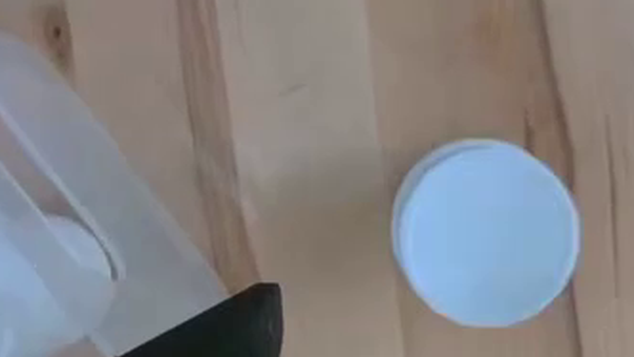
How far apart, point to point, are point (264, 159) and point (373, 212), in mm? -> around 37 millimetres
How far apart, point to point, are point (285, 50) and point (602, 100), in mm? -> around 98 millimetres
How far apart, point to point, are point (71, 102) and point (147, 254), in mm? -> around 52 millimetres
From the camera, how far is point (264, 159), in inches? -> around 7.8 inches
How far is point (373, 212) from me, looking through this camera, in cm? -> around 19.4 centimetres
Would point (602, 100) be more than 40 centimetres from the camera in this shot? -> nope
